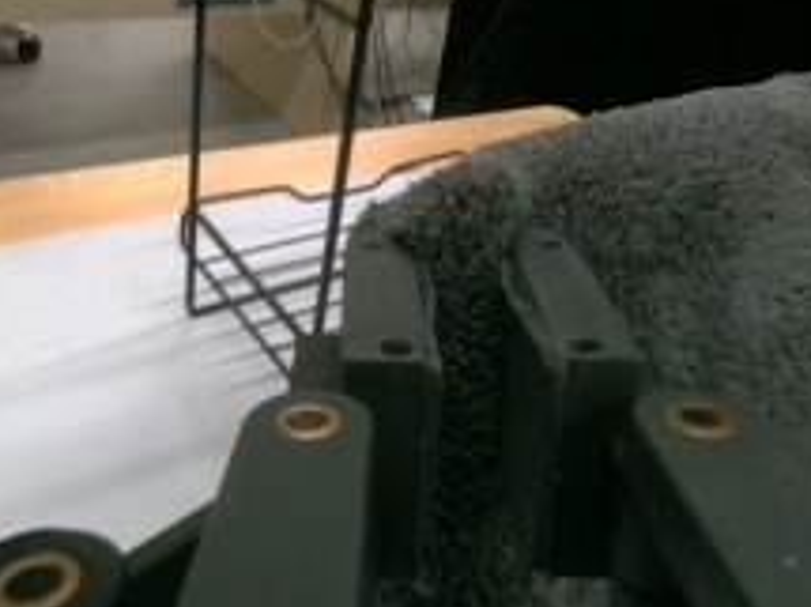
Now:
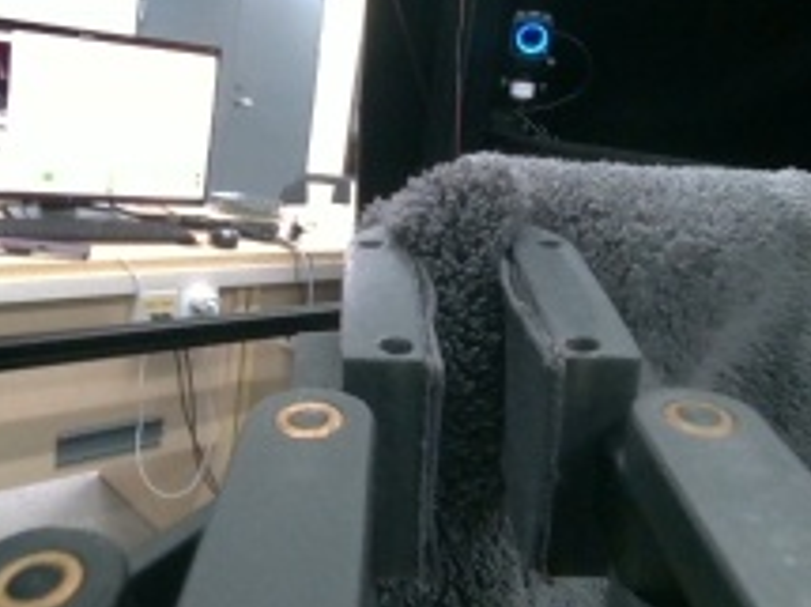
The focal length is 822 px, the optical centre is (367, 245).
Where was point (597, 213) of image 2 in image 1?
moved
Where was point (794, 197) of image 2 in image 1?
moved
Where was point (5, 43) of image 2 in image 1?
out of view
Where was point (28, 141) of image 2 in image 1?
out of view
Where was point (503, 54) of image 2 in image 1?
out of view
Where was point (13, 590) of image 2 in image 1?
on the gripper
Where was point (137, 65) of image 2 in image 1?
out of view
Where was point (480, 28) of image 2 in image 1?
out of view
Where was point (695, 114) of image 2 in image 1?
out of view
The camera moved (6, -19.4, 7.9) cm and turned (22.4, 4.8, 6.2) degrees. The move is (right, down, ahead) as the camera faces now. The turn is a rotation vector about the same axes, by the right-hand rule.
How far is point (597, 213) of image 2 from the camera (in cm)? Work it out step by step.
Match in image 1: it moved, so can't triangulate
Estimated depth ≈ 13.0 cm
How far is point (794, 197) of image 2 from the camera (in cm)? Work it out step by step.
Match in image 1: it moved, so can't triangulate
Estimated depth ≈ 16.5 cm
